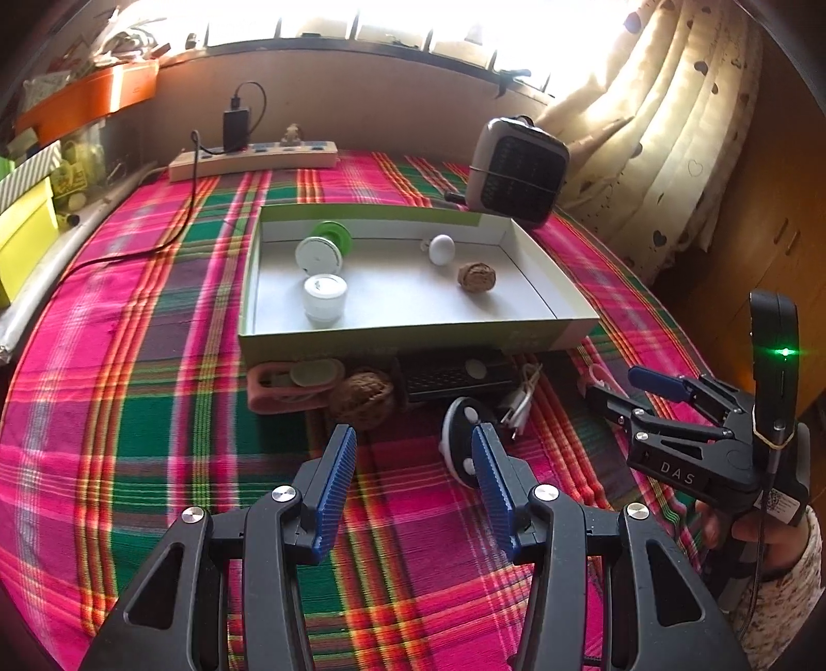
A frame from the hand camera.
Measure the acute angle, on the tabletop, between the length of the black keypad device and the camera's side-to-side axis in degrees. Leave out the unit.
15

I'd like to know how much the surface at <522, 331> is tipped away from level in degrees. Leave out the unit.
89

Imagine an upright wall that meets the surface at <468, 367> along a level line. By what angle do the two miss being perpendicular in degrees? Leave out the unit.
3

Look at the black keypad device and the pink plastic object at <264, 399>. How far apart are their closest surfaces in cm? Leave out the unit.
2.8

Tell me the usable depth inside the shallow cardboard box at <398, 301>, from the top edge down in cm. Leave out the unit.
3.4

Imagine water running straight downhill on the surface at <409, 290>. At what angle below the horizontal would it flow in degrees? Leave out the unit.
0

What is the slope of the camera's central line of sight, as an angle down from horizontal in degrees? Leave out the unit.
45

